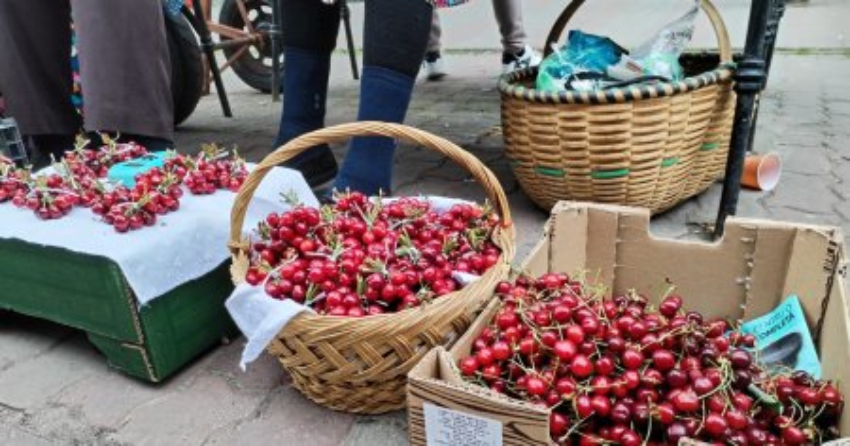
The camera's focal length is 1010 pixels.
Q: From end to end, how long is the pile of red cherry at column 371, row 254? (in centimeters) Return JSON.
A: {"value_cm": 35.2}
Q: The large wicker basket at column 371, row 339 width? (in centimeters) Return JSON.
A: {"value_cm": 38.6}
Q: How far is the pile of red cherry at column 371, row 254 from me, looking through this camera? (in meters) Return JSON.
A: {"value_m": 1.445}
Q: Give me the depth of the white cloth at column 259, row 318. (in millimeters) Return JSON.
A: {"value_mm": 1379}
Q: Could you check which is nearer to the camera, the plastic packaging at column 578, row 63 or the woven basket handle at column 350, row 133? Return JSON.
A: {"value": "woven basket handle"}
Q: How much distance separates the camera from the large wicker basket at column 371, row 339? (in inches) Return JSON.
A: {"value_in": 51.9}
